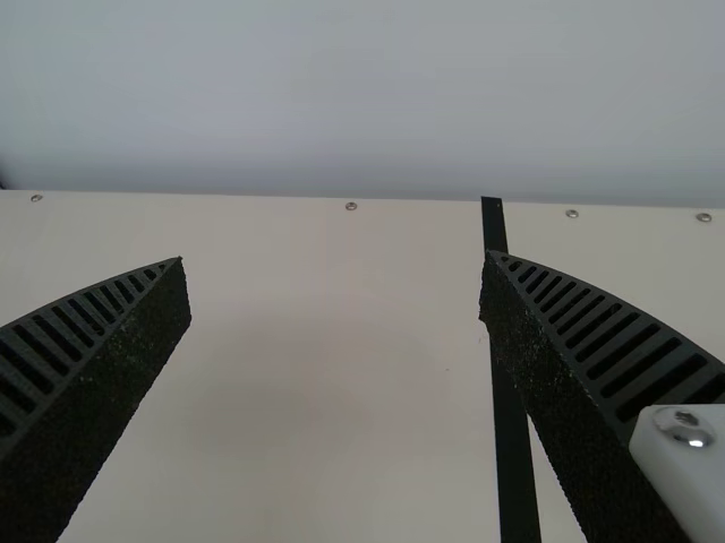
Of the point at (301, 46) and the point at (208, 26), the point at (208, 26) is higher.
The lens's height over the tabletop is 31.9 cm.
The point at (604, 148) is 3.8 cm above the tabletop.
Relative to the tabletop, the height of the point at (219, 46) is 16.7 cm.
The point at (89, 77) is 13.9 cm above the tabletop.
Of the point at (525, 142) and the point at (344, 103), the point at (344, 103) is higher.
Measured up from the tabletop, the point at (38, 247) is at 0.0 cm.
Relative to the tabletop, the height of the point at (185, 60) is 15.3 cm.
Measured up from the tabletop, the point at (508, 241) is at 0.0 cm.
